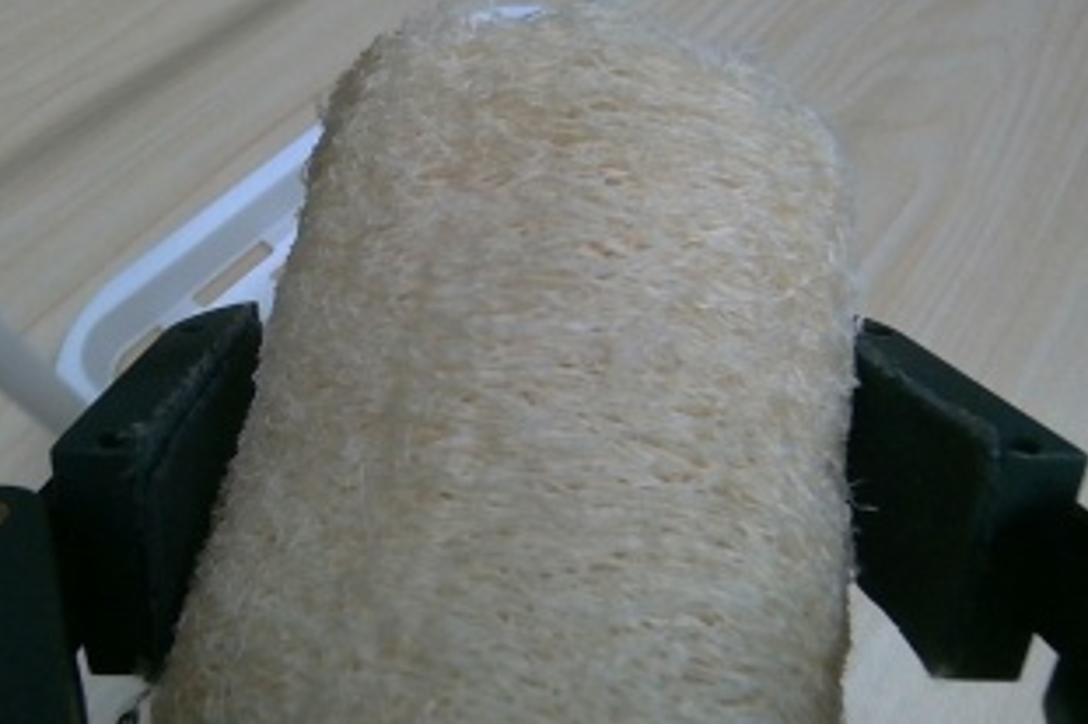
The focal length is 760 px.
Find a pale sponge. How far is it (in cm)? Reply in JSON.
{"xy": [530, 540], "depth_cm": 5.5}
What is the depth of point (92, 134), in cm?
20.3
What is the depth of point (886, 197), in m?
0.200
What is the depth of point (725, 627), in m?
0.056
